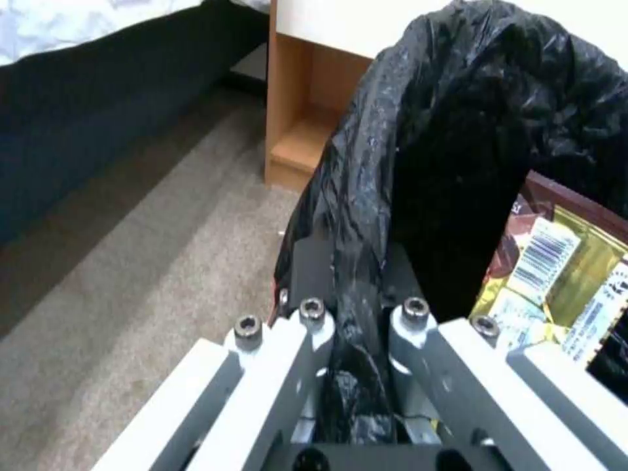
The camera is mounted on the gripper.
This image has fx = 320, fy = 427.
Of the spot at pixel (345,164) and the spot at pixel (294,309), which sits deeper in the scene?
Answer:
the spot at pixel (345,164)
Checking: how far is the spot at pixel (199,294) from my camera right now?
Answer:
56.4 cm
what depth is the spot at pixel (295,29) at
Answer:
61.5 cm
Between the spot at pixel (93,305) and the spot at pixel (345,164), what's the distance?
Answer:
56.8 cm
